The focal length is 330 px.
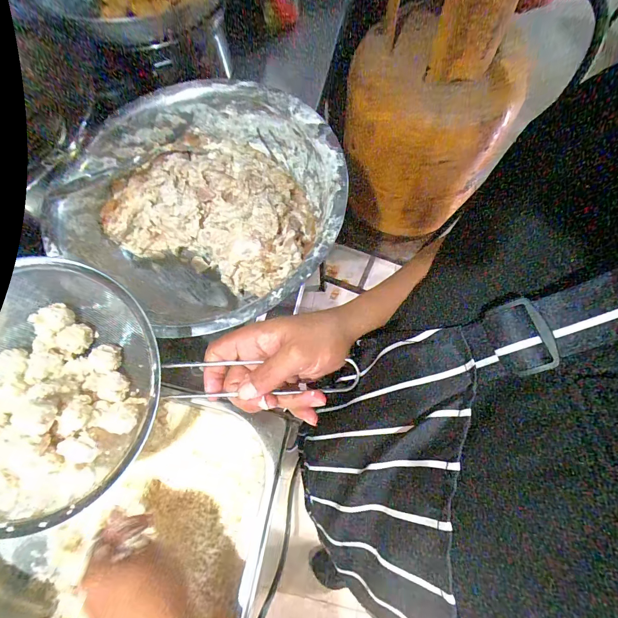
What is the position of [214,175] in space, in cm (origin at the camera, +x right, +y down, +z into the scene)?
(-12.4, -17.5, 43.6)

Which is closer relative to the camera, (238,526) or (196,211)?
(238,526)

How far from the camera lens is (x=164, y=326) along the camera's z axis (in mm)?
335

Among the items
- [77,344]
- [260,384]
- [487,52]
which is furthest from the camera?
[487,52]

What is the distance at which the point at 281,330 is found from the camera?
0.26m

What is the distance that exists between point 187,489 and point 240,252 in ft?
0.91

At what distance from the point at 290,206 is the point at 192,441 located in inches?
12.34

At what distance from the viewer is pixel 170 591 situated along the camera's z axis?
0.810 feet

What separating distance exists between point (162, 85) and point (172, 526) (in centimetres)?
52.5

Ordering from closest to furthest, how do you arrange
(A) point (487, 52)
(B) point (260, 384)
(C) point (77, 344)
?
1. (B) point (260, 384)
2. (C) point (77, 344)
3. (A) point (487, 52)

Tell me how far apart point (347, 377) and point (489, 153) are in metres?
0.52

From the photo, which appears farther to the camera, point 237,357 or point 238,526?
point 238,526

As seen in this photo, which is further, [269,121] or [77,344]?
[269,121]

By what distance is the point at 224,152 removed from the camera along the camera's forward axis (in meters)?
0.46

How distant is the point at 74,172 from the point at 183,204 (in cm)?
13.5

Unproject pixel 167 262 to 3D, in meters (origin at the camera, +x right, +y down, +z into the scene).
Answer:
(-0.204, -0.067, 0.481)

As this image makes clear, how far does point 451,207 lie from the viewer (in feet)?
2.25

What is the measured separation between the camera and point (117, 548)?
10.42 inches

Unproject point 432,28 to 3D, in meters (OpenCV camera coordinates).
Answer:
(0.115, -0.263, 0.313)

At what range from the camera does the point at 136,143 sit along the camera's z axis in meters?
0.47

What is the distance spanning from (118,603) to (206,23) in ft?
2.35

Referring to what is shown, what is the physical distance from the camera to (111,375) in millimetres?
290

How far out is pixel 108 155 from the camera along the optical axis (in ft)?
1.47
